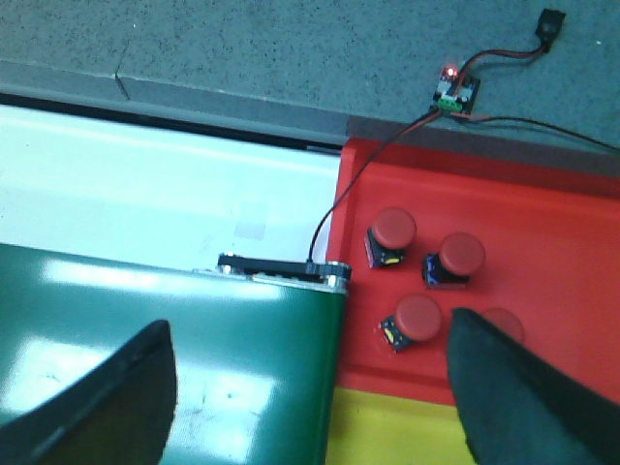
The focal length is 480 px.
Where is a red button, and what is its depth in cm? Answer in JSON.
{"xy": [418, 314], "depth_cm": 38.0}
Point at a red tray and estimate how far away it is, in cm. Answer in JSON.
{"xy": [545, 223], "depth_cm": 49.5}
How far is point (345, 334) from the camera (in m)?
0.448
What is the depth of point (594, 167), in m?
0.442
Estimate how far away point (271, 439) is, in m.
0.353
